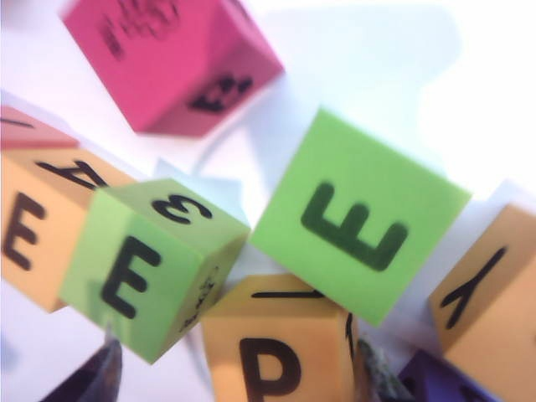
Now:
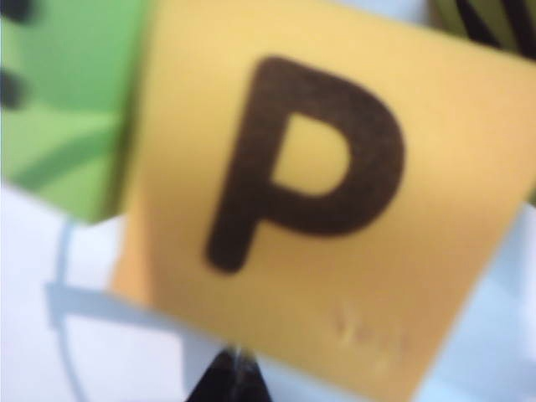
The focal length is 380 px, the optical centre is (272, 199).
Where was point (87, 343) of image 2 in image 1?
[175, 370]
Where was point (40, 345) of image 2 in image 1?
[146, 379]
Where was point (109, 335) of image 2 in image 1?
[187, 360]
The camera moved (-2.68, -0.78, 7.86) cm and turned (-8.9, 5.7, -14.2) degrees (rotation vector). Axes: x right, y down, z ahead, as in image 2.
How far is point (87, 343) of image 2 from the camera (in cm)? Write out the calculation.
Match in image 1: (175, 370)
Lens distortion: small
Corrected for the turn = (175, 370) rotated by (8.9, -5.7, 14.2) degrees = (108, 276)
Parallax in y = 276 - 343 = -67 px
Pixels from centre = 276 - 199 = 77 px
Depth = (focal length × move down - pixels from centre × move ahead) / parallax = (380 × (-0.78) - 77 × 7.86) / (-67) = (-296.4 - 605.22) / (-67) = -901.62 / (-67) = 13.5 cm
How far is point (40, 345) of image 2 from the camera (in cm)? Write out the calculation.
Match in image 1: (146, 379)
Lens distortion: small
Corrected for the turn = (146, 379) rotated by (8.9, -5.7, 14.2) degrees = (77, 278)
Parallax in y = 278 - 345 = -67 px
Pixels from centre = 278 - 199 = 79 px
Depth = (focal length × move down - pixels from centre × move ahead) / parallax = (380 × (-0.78) - 79 × 7.86) / (-67) = (-296.4 - 620.94) / (-67) = -917.34 / (-67) = 13.7 cm
